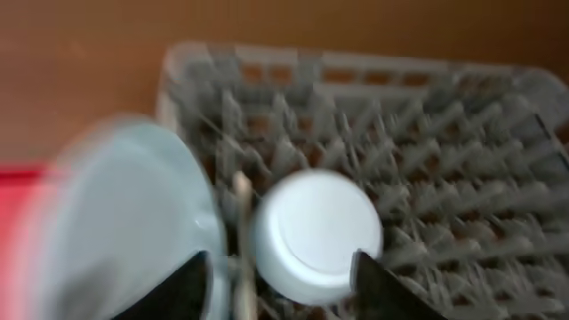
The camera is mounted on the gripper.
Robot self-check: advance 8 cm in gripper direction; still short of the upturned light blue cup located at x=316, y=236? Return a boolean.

true

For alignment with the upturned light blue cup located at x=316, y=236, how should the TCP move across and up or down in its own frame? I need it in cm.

right: 2.7 cm / down: 7.9 cm

